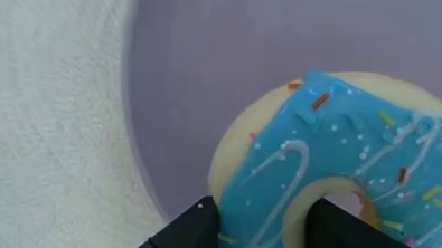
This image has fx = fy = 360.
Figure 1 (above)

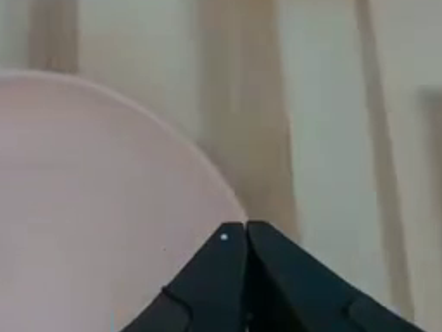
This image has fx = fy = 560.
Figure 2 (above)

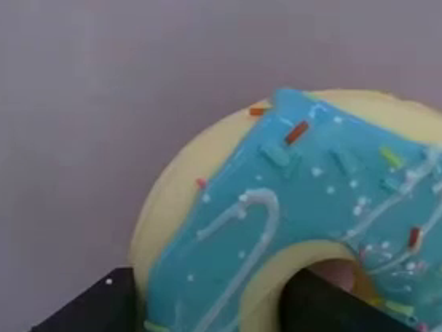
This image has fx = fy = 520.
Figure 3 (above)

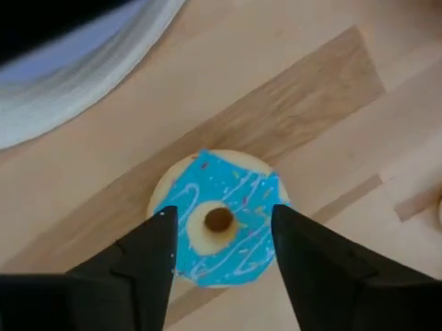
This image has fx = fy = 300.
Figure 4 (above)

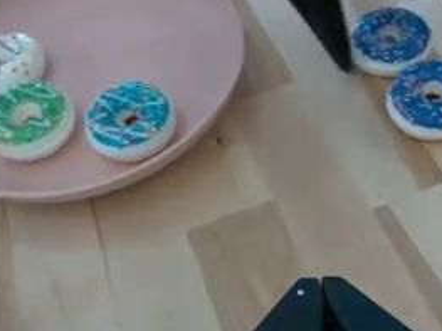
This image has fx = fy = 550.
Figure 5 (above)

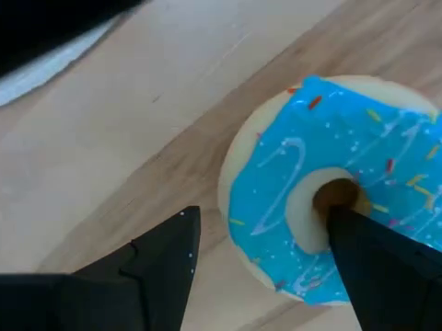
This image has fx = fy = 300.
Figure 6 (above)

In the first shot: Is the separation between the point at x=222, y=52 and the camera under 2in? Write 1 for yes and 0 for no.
0
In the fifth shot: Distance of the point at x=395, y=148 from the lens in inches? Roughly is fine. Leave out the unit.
11
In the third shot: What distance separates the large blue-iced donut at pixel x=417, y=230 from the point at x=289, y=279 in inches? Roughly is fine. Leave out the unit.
1
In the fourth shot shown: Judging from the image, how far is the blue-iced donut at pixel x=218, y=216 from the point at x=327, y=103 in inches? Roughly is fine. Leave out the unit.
4
